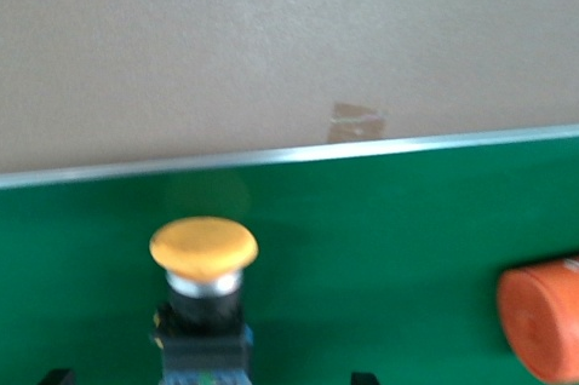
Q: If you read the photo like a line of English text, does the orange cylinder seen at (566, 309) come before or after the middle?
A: after
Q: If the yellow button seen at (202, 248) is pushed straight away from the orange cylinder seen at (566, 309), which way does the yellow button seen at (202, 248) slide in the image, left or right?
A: left
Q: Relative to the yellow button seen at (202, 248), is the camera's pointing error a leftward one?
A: no
